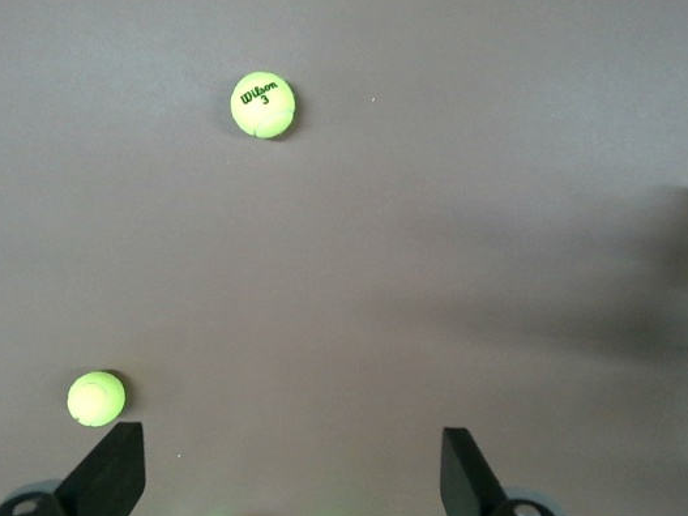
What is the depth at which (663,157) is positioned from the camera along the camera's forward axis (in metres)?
0.596

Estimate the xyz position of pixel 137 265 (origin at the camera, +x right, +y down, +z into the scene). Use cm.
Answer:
(-25.7, 1.0, 62.0)

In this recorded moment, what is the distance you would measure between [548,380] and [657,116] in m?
0.339

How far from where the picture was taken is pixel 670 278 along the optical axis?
0.627 meters

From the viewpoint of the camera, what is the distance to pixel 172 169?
594 mm

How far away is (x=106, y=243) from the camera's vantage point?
613 millimetres

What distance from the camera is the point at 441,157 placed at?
59.4cm

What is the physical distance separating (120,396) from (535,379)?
20.82 inches

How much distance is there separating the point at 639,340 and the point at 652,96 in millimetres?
294

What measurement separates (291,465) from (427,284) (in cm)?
30.9

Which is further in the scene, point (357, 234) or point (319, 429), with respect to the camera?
point (319, 429)

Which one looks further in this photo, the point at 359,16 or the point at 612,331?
the point at 612,331

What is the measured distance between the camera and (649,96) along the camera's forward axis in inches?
22.87

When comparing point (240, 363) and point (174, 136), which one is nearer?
point (174, 136)

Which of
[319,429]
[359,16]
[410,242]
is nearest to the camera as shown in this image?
[359,16]

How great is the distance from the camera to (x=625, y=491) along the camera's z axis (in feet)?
2.267

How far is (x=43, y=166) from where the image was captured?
0.592m

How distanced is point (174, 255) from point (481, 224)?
1.230ft

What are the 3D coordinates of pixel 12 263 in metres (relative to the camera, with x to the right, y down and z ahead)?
(-0.418, 0.007, 0.618)

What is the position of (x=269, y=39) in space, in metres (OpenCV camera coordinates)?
(-0.083, -0.244, 0.564)

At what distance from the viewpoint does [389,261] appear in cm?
62.1

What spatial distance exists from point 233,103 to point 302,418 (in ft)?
1.324

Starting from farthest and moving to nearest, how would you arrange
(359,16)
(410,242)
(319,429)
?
(319,429) > (410,242) > (359,16)
